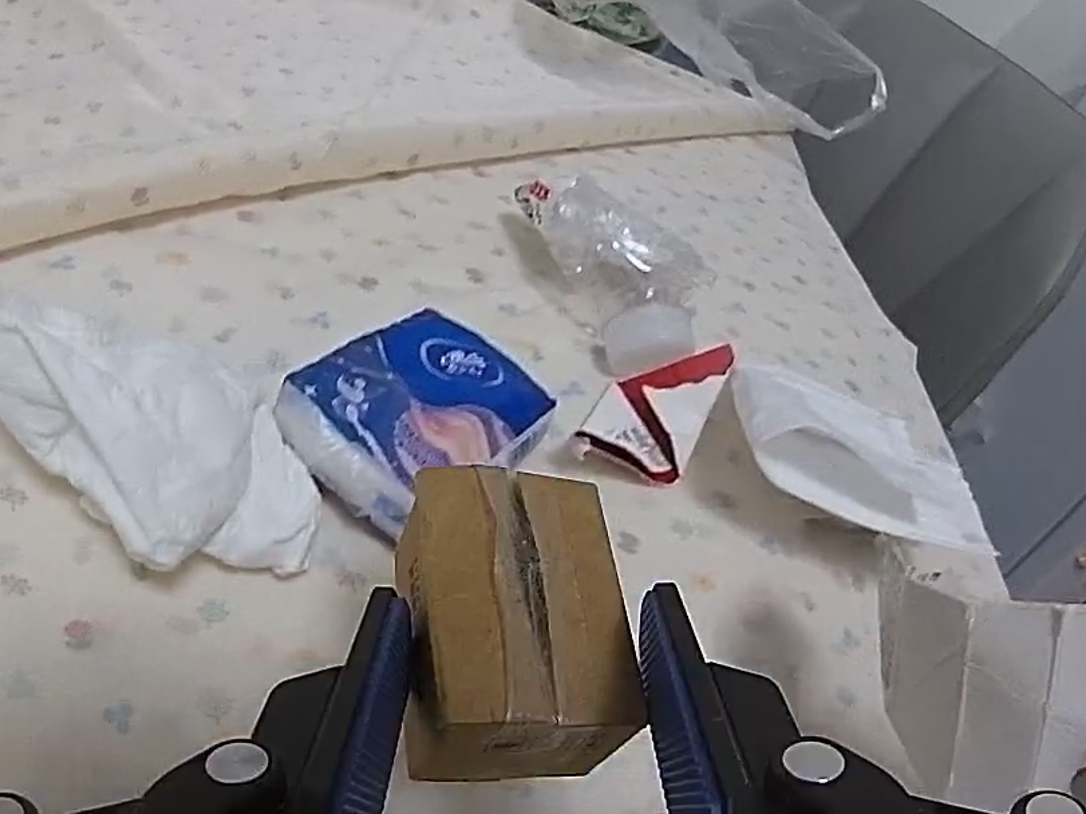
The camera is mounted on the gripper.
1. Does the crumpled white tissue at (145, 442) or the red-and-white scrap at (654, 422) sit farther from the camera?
the red-and-white scrap
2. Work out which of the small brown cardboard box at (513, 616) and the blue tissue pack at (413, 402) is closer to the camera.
the small brown cardboard box
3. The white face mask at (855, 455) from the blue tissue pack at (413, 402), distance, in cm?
approx. 13.3cm
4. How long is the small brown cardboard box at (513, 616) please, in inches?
approx. 2.0in
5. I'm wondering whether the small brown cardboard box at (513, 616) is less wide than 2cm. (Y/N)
N
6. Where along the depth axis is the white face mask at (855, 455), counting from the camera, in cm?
approx. 23.7cm
